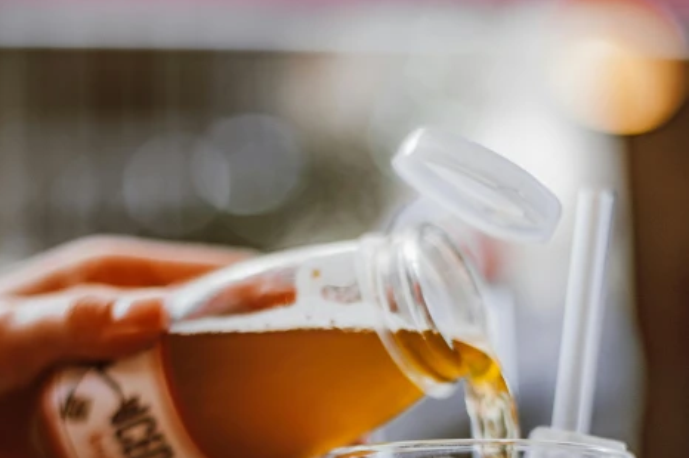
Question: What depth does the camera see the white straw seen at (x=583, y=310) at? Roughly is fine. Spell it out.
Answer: fifty-five centimetres

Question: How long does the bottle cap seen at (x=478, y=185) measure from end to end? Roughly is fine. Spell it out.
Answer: four centimetres

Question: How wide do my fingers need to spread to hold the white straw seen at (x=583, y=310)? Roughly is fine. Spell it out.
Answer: one centimetre

